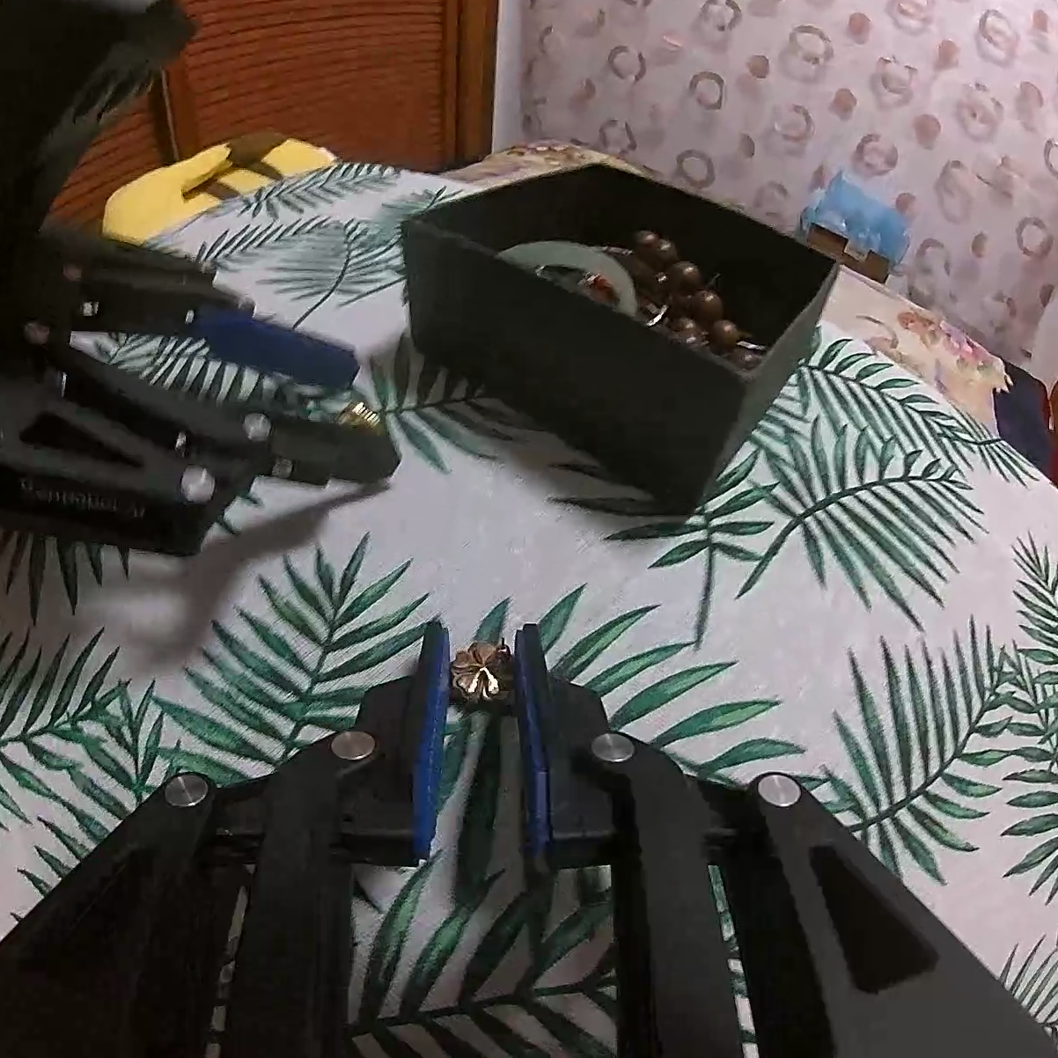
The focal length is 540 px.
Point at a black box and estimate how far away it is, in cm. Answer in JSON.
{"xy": [657, 408], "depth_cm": 14.2}
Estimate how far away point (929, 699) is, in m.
0.118
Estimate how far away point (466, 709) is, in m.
0.125
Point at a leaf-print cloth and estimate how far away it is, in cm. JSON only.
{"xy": [887, 615], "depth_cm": 13.7}
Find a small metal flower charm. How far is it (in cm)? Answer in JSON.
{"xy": [481, 671], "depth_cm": 12.9}
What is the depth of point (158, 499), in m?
0.088
